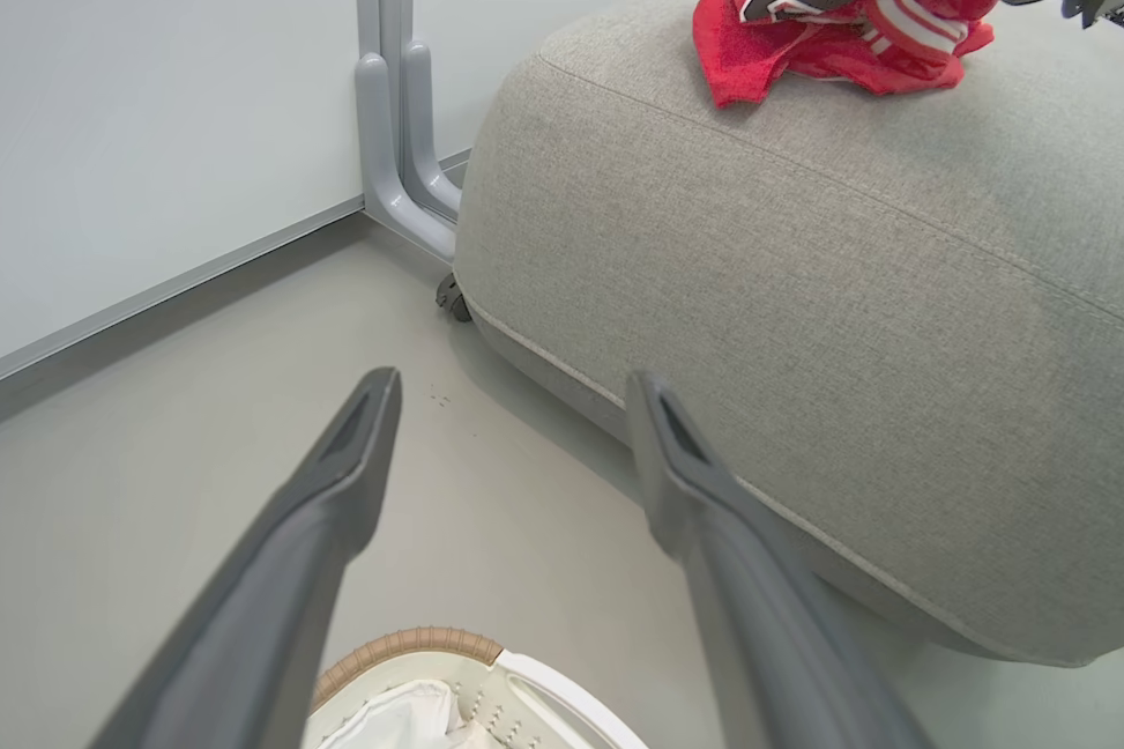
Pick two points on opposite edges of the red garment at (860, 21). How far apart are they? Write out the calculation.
Actual size ≈ 16.2 cm
Edge pixels: (695, 35), (987, 12)
Size in pixels = √((987 − 695)² + (35 − 12)²) = 293 px
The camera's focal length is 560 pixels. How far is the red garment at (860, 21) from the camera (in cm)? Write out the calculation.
Depth = focal length × actual size / size in pixels = 560 × 16.2 / 293 = 31.0 cm
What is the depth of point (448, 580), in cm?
44.8
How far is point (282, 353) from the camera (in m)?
0.59
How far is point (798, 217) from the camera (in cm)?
31.5
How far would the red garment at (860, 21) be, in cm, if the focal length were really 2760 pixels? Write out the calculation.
Depth = focal length × actual size / size in pixels = 2760 × 16.2 / 293 = 152.6 cm
